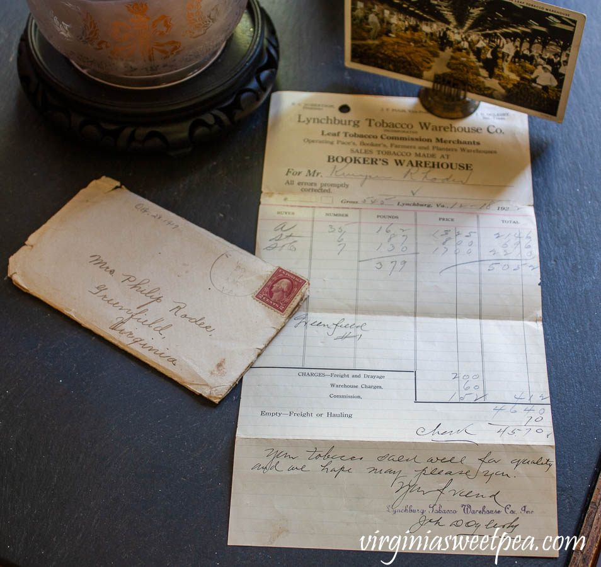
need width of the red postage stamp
Around 0.02 meters
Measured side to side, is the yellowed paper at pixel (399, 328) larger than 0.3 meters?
No
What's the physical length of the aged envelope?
Around 0.15 meters
